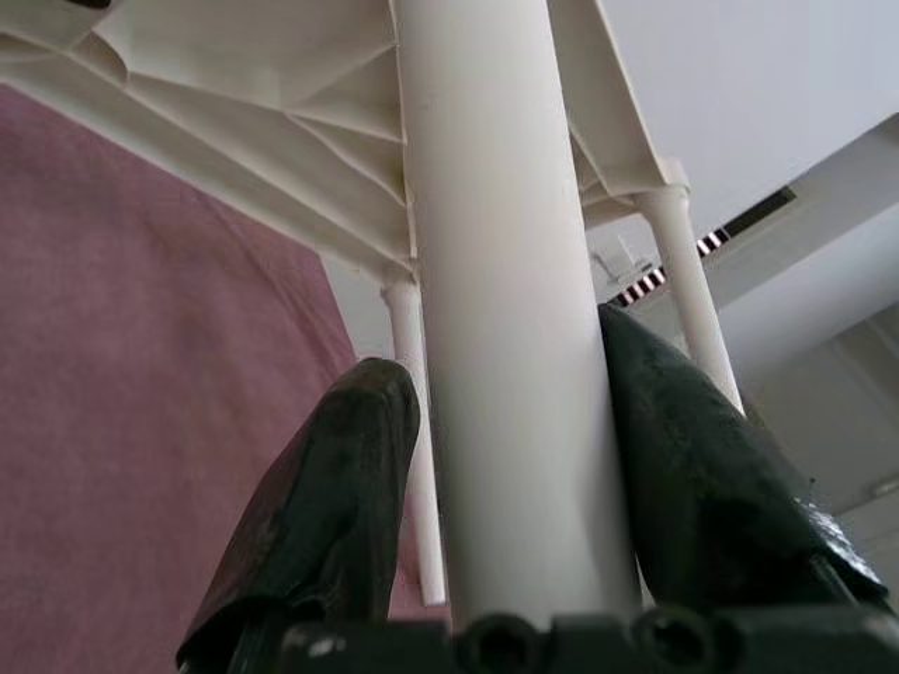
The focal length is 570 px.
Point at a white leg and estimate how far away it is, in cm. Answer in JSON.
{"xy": [538, 548], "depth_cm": 7.3}
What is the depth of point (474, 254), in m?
0.09
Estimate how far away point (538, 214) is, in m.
0.09
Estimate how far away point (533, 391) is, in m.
0.08
